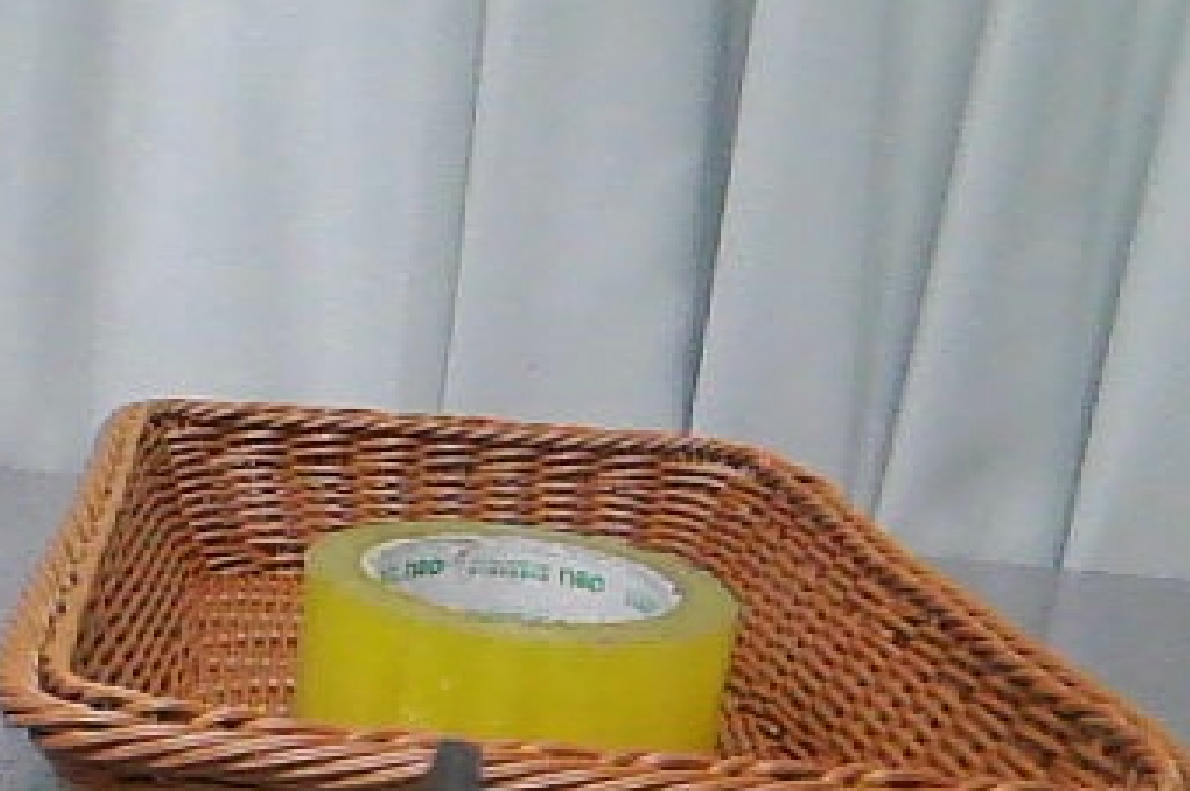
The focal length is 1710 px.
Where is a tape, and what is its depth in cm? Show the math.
Pixel: (467, 628)
Edges: (301, 612), (729, 654)
Size in pixels = sqrt((729 - 301)^2 + (654 - 612)^2) = 430 px
Actual size ≈ 10.4 cm
Depth = focal length * actual size / size in pixels = 1710 * 10.4 / 430 = 41.4 cm
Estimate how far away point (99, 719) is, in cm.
30.0
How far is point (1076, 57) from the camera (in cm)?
76.7
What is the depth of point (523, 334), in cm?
77.9
